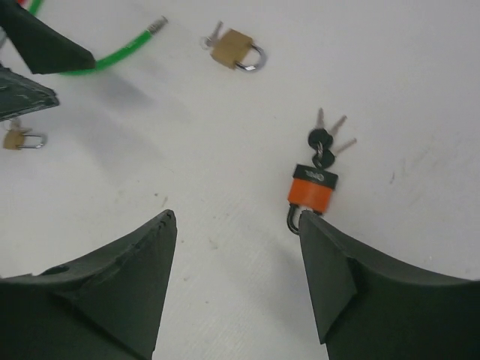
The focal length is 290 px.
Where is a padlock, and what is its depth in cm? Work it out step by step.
Location: (313, 184)
Endpoints: (288, 196), (328, 206)
Apparent size = √((328 - 288)² + (206 - 196)²) = 41 px
True size ≈ 4.2 cm
Depth = focal length · true size / apparent size = 290 · 4.2 / 41 = 29.7 cm
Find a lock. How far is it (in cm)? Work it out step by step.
Location: (234, 45)
Endpoints: (226, 66), (243, 33)
Apparent size = √((243 - 226)² + (66 - 33)²) = 37 px
True size ≈ 5.0 cm
Depth = focal length · true size / apparent size = 290 · 5.0 / 37 = 39.2 cm
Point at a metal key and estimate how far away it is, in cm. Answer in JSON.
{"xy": [324, 160], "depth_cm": 32.2}
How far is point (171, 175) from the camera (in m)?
0.377
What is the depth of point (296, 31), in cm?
38.7
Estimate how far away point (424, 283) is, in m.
0.056
